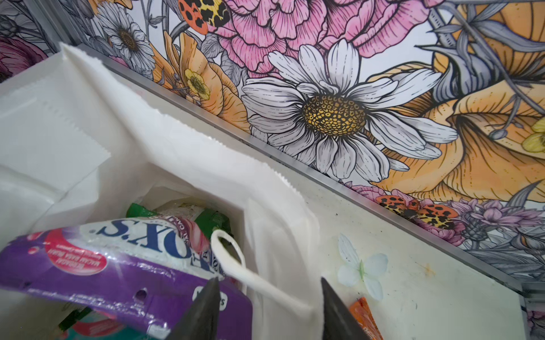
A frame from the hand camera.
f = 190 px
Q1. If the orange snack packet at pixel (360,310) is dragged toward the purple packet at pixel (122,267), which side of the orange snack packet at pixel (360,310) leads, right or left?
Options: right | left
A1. left

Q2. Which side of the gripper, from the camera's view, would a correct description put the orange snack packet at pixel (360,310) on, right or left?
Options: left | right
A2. right

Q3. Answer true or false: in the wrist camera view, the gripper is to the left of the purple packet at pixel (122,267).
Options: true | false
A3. false

